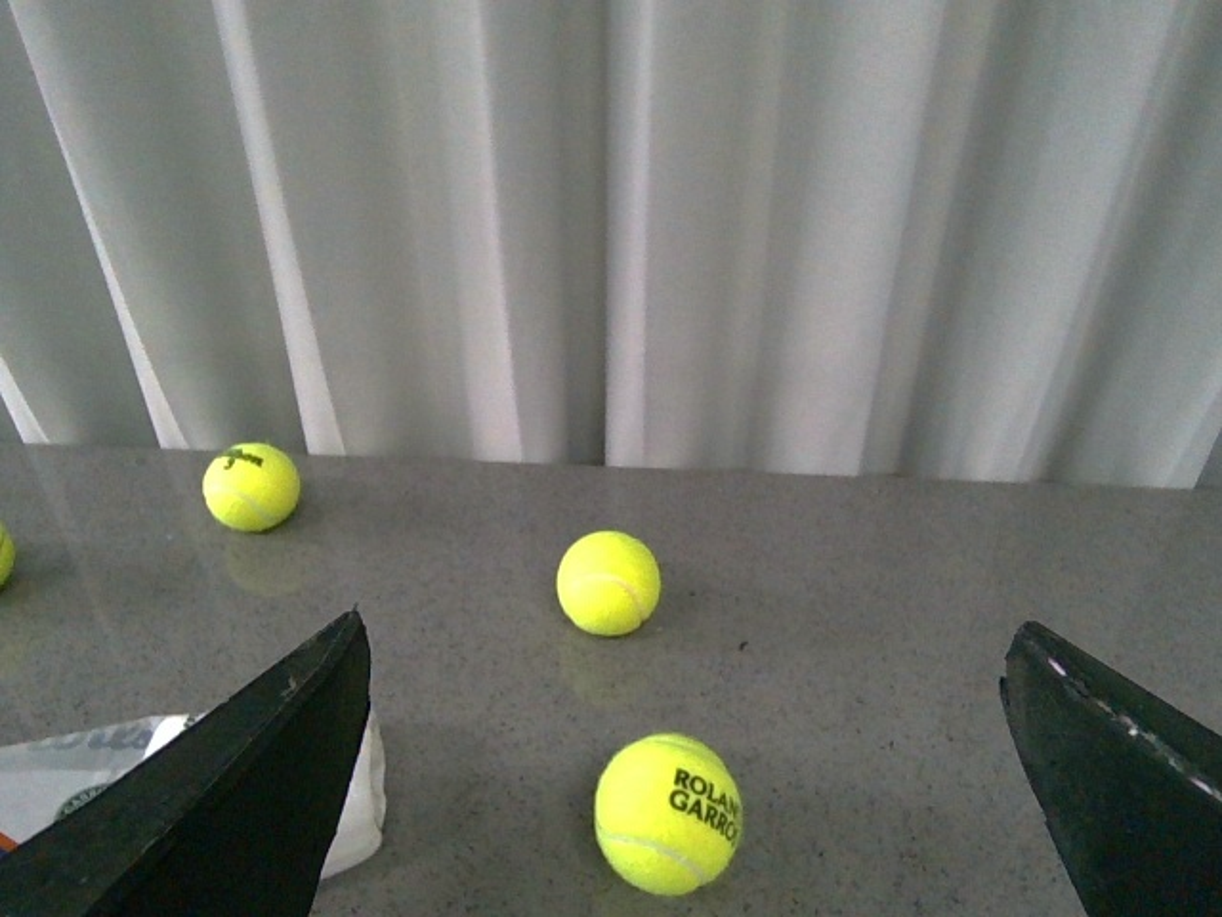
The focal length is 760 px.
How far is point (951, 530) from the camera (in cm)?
62.3
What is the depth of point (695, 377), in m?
0.670
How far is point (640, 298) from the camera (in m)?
0.608
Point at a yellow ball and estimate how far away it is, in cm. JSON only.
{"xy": [669, 803], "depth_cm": 31.8}
